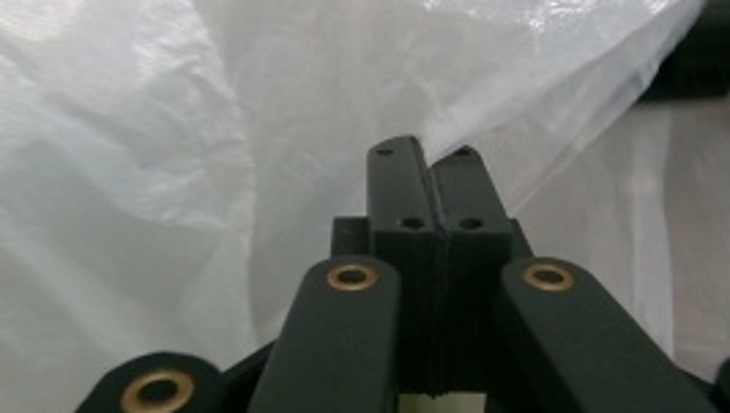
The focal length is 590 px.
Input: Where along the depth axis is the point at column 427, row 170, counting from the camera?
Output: roughly 10.4 cm
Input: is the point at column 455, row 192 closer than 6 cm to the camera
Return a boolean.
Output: false
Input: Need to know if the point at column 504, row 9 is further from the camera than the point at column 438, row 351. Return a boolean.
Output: true
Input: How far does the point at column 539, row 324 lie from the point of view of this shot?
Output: roughly 6.6 cm
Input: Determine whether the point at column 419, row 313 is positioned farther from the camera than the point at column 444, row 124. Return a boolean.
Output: false
